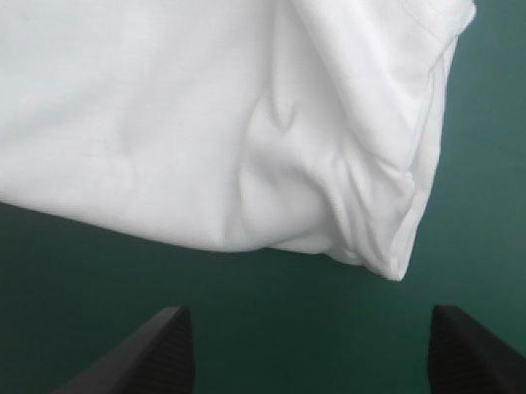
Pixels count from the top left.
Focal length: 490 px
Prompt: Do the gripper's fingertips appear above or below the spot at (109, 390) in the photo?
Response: above

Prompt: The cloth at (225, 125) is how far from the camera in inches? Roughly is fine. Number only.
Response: 8

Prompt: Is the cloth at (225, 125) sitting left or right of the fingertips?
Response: left

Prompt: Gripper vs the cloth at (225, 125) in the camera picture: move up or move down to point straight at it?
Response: up

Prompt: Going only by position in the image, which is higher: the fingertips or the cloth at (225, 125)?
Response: the cloth at (225, 125)

